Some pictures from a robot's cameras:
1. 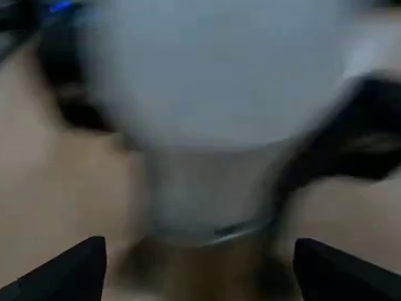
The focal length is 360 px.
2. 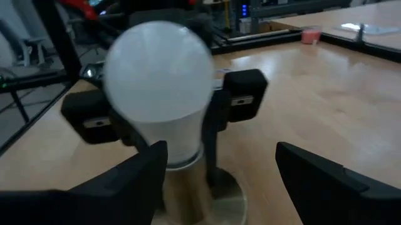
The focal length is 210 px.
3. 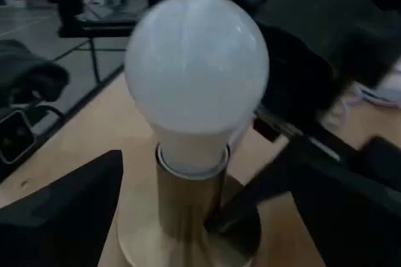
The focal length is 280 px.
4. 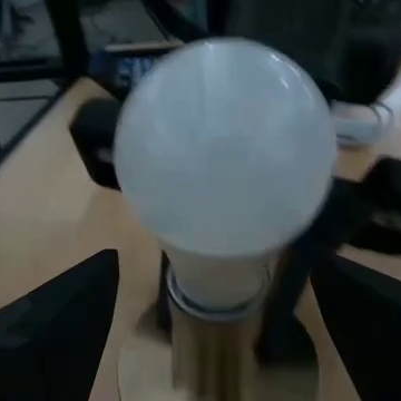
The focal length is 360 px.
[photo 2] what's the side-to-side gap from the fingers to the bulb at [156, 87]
1.3 inches left, approximately.
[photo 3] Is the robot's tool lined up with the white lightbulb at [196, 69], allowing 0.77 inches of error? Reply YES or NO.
NO
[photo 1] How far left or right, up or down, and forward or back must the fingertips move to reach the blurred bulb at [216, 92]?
Travel 0.0 inches right, 1.9 inches up and 0.9 inches back.
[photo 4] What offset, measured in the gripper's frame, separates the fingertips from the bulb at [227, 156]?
Looks like 0.0 inches right, 1.4 inches up and 0.6 inches back.
